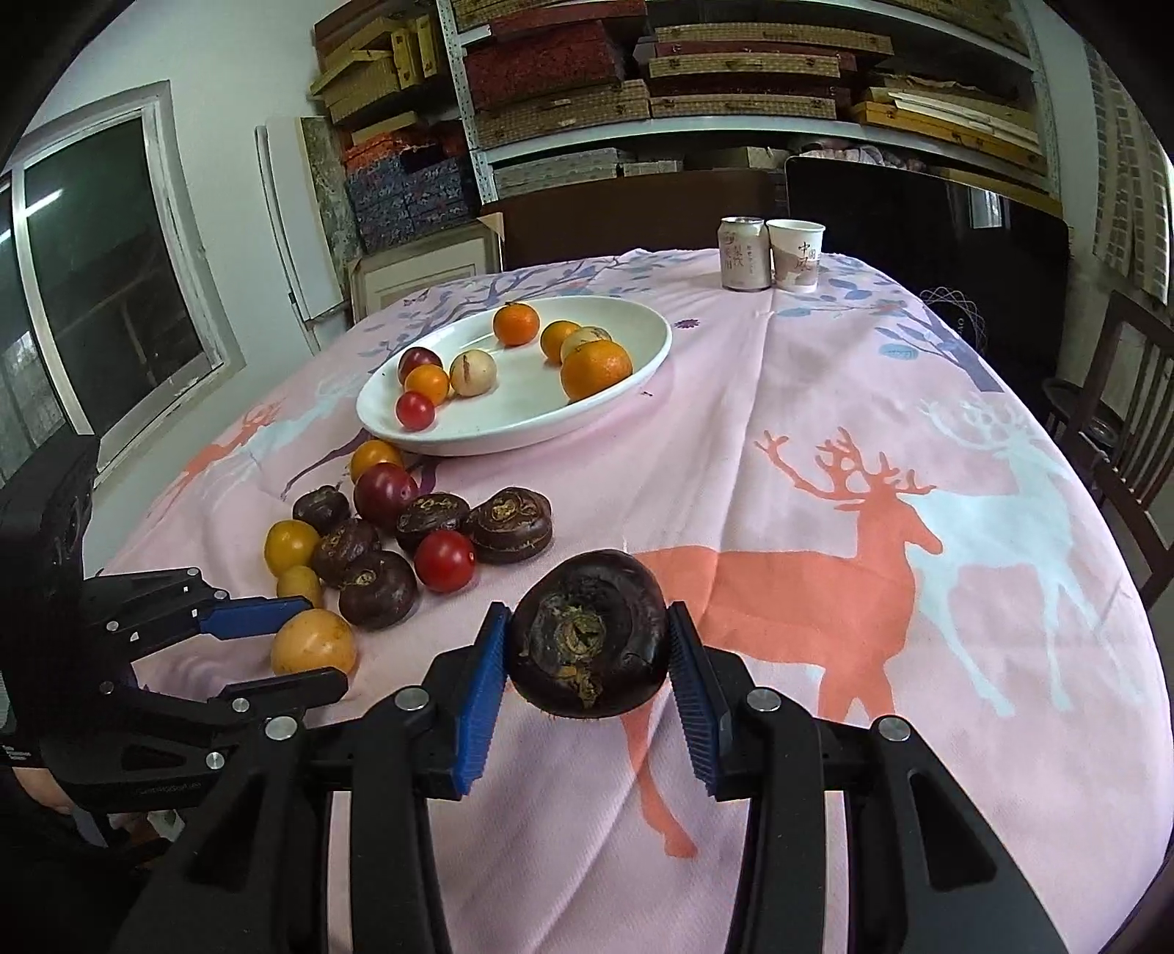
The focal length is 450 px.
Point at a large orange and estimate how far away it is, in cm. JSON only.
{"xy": [596, 365], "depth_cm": 27.1}
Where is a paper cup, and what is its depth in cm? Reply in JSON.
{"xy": [797, 240], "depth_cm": 41.4}
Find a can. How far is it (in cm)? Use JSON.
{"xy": [743, 240], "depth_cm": 44.6}
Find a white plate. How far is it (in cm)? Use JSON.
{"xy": [507, 428], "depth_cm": 24.5}
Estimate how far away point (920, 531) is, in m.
0.18
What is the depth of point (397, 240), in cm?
140.0
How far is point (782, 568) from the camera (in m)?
0.18
